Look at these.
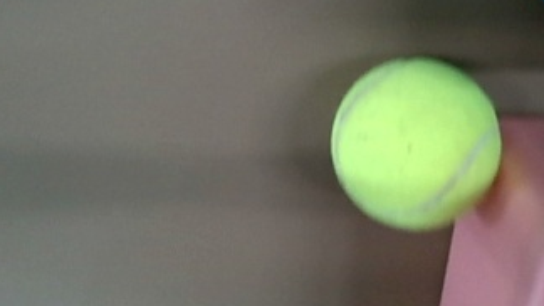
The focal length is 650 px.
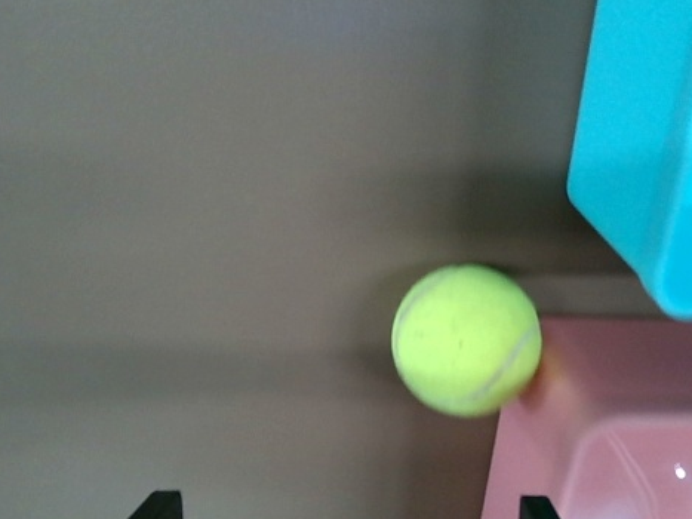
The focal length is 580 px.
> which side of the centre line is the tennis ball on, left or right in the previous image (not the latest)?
right
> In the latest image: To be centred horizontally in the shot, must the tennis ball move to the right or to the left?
left
